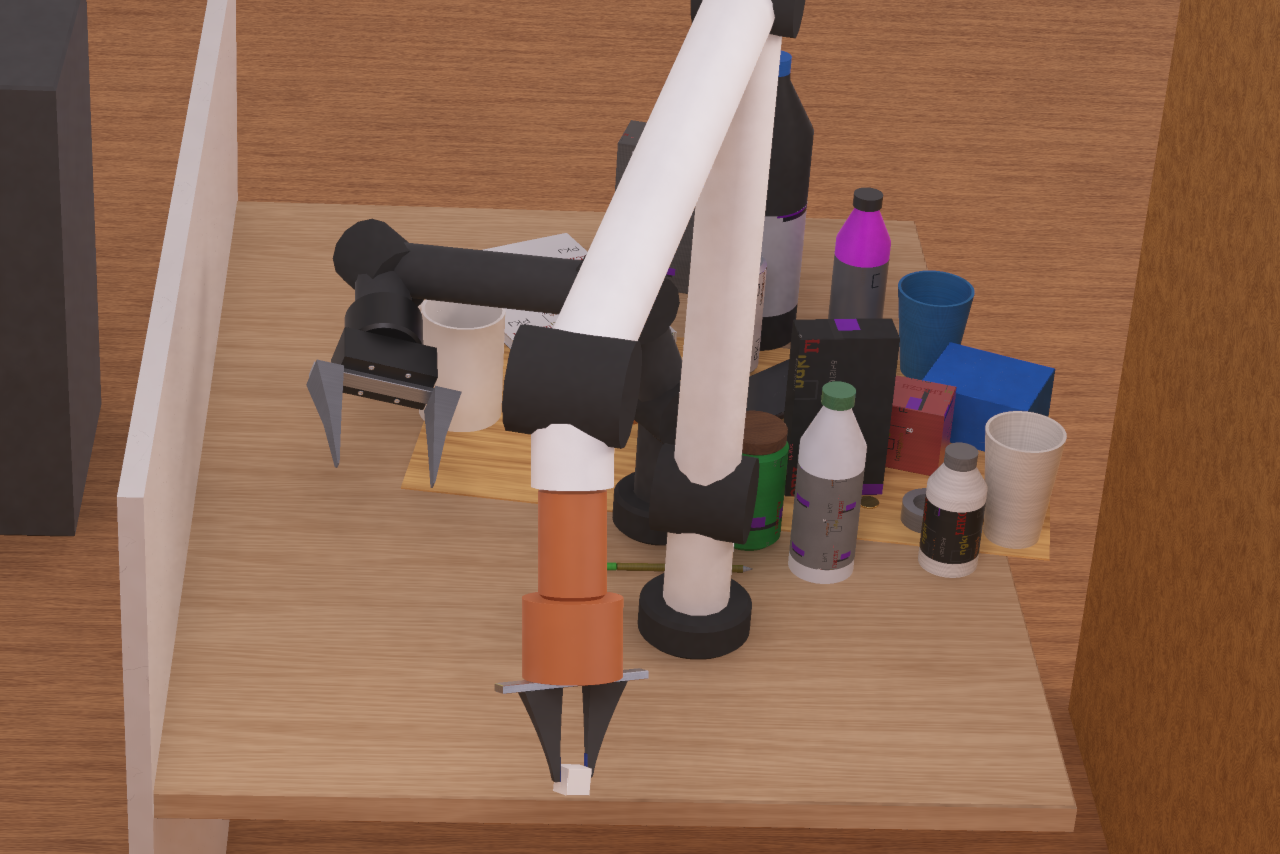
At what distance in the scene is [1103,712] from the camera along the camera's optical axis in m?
3.624

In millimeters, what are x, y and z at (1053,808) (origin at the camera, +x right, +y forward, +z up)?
(341, 2533, -315)

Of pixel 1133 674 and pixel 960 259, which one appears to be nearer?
pixel 1133 674

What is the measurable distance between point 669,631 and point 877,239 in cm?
61.3

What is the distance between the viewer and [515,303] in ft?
9.028

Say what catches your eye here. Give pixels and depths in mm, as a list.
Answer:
- box [852, 364]: 2854 mm

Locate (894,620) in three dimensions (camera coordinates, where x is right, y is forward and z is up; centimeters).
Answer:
(22.8, 275.4, -17.4)

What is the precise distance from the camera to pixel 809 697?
2.645m

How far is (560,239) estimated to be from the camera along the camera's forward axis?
10.908 ft

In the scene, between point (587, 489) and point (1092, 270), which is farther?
point (1092, 270)

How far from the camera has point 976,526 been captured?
279.7cm

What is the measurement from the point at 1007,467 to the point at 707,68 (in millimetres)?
648

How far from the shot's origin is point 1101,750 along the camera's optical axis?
363.0 centimetres

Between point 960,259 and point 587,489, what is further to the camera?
point 960,259

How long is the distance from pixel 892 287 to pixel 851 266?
0.633 feet

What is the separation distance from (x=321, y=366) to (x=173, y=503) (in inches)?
7.43

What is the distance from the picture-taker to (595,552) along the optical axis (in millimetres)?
2123

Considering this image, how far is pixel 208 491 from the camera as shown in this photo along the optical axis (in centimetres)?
287.3
